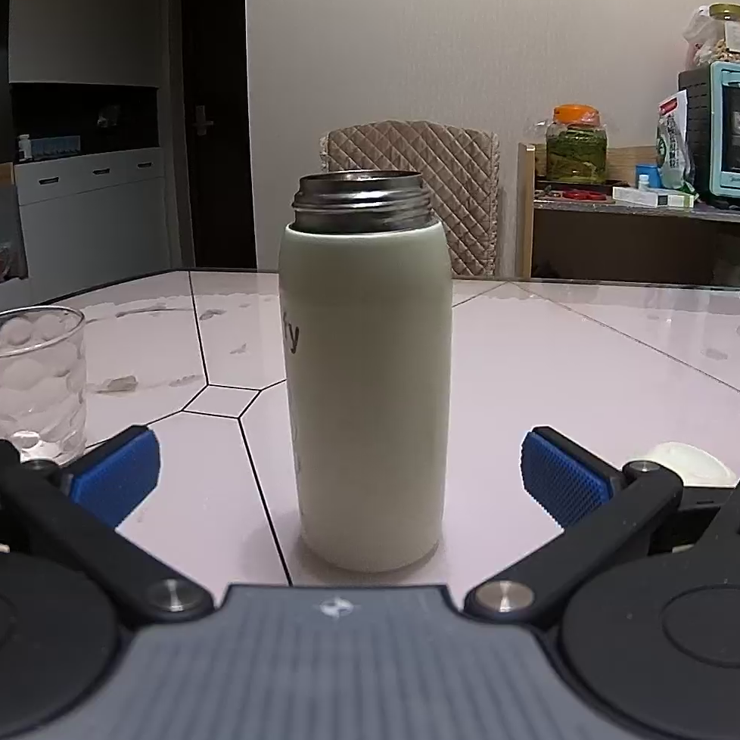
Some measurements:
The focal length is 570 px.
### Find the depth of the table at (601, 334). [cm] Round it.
48cm or so.

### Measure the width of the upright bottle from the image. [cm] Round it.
Something like 6cm.

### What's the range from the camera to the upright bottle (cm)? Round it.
Its depth is about 19cm.

